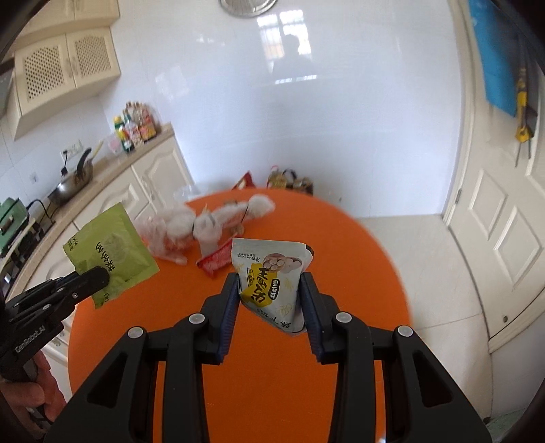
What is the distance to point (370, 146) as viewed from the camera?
3.300ft

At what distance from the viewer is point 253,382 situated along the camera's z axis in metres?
0.17

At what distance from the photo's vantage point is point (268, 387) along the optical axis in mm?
162

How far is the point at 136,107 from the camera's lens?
92.4 cm

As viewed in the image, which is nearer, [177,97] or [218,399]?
[218,399]

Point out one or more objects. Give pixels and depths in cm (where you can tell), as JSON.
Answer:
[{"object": "pan", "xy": [73, 181]}, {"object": "red wrapper", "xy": [218, 257], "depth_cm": 30.2}]

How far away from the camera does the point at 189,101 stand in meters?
1.00

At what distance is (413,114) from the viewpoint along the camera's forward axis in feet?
2.66

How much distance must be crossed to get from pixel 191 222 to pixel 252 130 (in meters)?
0.92

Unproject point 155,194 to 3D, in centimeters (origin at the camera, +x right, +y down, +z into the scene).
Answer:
(-61.7, -16.8, 103.2)

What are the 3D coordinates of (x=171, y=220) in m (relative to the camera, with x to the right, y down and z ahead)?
(-0.158, -0.008, 0.317)

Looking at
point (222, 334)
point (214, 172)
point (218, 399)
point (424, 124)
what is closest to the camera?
point (222, 334)

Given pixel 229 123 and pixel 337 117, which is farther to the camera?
pixel 229 123

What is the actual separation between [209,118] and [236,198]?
0.87 m

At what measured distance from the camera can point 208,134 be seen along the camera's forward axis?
1.13 metres

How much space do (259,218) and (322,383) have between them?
27.7cm

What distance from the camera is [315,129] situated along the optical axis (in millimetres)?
1012

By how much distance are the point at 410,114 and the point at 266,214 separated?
41.42 inches
